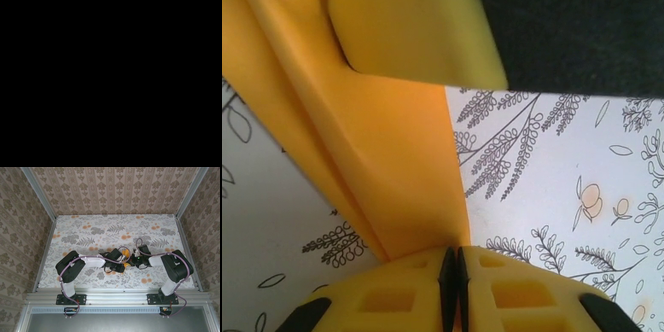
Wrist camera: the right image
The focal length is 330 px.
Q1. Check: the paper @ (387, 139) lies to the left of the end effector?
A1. yep

